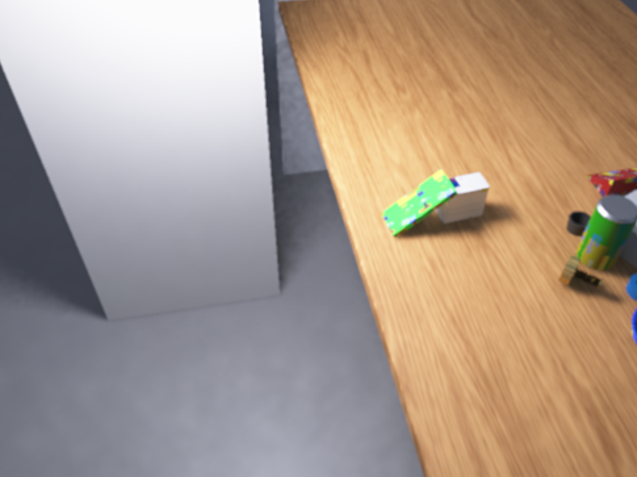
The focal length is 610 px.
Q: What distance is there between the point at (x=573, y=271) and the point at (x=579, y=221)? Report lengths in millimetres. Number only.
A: 168
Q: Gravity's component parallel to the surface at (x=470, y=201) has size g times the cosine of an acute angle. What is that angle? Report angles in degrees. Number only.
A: 0
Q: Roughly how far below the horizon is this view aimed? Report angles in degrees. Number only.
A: 46
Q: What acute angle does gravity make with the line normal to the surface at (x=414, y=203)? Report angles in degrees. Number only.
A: 35
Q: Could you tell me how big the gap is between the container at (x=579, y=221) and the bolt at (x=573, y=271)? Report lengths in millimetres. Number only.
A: 84
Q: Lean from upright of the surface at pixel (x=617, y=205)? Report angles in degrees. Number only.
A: 90
